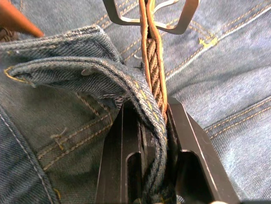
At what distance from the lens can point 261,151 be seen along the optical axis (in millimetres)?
122

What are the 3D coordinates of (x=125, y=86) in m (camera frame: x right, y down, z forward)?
(-0.004, -0.005, 0.063)

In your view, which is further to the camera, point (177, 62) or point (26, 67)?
point (177, 62)

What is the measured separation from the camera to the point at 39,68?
66 millimetres

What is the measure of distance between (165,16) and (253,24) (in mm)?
91

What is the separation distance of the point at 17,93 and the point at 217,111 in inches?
5.63

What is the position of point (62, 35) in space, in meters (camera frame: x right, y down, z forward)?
(-0.029, -0.026, 0.066)

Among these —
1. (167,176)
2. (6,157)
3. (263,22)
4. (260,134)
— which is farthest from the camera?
(263,22)

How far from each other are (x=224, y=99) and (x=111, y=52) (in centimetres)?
9.9

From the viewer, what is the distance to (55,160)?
0.10m

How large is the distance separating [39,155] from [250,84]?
167 mm

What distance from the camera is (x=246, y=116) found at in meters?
0.13

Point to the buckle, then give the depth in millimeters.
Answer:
(182, 22), 97 millimeters

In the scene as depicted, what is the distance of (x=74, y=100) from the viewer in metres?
0.11

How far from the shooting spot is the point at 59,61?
0.217 feet

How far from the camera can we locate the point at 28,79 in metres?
0.07

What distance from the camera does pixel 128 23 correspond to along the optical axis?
0.383ft

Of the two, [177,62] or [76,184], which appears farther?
[177,62]
